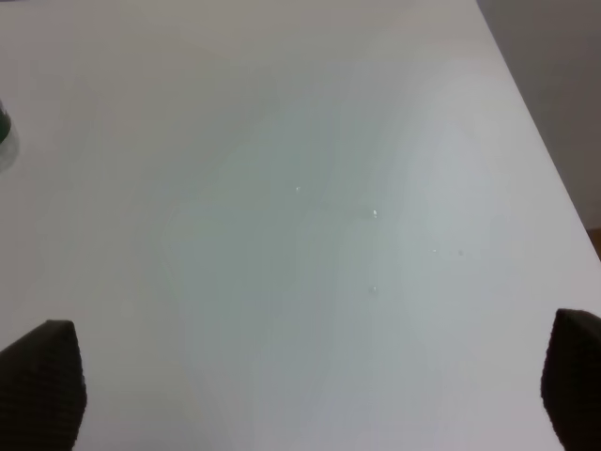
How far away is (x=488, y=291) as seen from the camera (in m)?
0.390

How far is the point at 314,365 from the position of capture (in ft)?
1.139

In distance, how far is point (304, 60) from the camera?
0.542 meters

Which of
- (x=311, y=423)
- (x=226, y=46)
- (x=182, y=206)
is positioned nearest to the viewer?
(x=311, y=423)

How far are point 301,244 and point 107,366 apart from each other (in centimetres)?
14.9

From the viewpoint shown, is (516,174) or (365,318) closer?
(365,318)

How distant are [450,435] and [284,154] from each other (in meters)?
0.243

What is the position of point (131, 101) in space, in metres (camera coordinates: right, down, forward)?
(-0.145, -0.106, 0.489)

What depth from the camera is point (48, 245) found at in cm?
38.9

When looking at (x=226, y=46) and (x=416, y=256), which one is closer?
(x=416, y=256)

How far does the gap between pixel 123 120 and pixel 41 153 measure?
0.224 ft

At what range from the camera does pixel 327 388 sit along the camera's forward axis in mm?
339

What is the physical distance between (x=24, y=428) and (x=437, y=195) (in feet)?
1.259

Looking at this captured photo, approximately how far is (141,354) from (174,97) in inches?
9.53

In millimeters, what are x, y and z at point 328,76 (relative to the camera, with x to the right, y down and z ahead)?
(24, -138, 529)

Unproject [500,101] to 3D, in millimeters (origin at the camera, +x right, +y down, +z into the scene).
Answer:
(180, -113, 523)

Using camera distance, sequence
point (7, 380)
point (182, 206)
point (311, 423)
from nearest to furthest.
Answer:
point (7, 380)
point (311, 423)
point (182, 206)

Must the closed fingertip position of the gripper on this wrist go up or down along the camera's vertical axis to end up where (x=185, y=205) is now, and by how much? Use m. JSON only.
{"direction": "up", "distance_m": 0.045}

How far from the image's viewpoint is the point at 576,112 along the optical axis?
0.830 m

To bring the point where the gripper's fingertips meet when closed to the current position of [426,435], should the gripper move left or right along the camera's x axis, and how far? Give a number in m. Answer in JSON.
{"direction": "right", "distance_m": 0.068}

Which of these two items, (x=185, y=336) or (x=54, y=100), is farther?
(x=54, y=100)

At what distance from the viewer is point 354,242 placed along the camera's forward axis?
1.341 ft

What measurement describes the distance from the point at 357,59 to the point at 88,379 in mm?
372

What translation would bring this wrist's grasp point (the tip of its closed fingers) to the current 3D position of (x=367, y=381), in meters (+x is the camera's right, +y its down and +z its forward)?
(0.036, 0.063, 0.223)

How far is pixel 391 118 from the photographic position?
19.59 inches

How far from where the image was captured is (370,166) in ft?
1.504

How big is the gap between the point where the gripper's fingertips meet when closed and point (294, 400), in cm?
22.5
